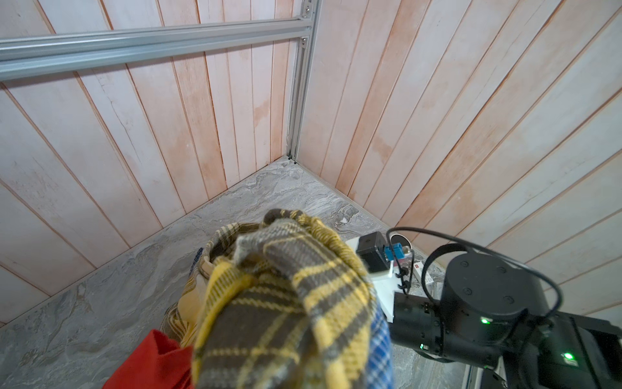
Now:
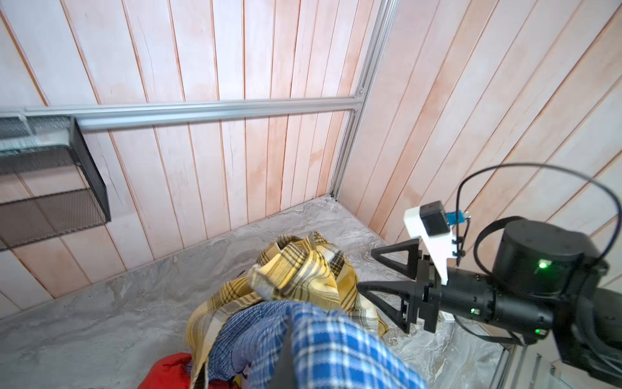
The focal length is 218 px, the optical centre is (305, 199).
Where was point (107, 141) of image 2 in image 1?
out of view
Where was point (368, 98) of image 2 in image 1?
[319, 19]
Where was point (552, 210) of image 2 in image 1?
[543, 152]
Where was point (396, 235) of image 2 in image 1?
[366, 194]
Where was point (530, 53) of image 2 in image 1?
out of view
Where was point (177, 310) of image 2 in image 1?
[94, 364]
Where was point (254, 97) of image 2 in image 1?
[130, 24]
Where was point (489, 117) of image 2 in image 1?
[479, 34]
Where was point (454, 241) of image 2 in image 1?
moved
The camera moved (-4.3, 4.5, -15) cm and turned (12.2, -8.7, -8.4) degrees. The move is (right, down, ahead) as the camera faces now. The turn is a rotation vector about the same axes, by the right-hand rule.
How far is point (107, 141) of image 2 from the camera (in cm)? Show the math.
Same point in image 1: out of view, so can't triangulate
Depth by eye ≈ 42.8 cm
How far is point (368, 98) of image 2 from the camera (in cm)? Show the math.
Same point in image 1: (319, 19)
Lens distortion: small, but non-square pixels can throw off triangulation
Depth by eye ≈ 76.7 cm
